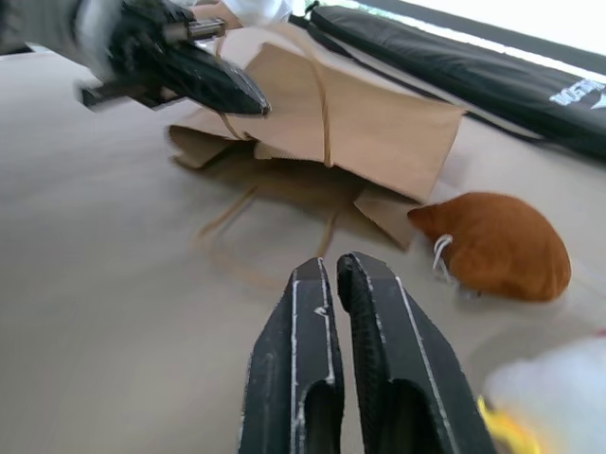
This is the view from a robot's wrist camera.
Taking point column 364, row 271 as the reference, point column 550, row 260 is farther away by 13.2 cm.
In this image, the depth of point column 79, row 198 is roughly 28.0 cm.
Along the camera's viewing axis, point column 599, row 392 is 15.2 cm out.
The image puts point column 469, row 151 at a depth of 39.9 cm.
